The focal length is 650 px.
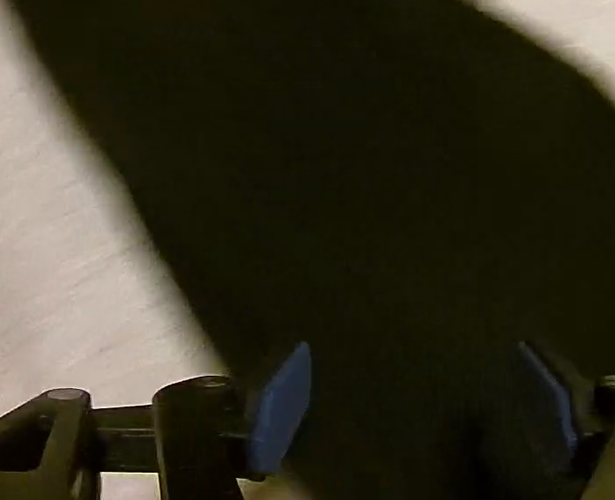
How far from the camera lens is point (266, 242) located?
0.750 feet

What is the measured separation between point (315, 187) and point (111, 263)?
82 millimetres

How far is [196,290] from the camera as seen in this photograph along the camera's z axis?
230 mm

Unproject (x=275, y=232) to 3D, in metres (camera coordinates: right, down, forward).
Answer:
(-0.011, -0.006, 0.229)

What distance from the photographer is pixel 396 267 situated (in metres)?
0.216

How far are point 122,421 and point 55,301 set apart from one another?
16.4 centimetres

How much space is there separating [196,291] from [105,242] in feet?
0.145

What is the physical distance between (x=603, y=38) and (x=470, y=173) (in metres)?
0.079

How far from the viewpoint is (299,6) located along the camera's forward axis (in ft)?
0.842

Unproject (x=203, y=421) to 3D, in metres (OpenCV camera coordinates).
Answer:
(-0.015, 0.024, 0.088)

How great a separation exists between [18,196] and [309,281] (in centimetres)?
13.2

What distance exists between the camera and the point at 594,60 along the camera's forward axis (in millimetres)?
223

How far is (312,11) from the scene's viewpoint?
255 mm

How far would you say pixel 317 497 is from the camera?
0.654 feet

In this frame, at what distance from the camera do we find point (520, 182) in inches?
8.51

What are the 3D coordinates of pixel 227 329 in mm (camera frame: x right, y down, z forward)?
(-28, 27, 223)

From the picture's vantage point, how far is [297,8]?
256 mm
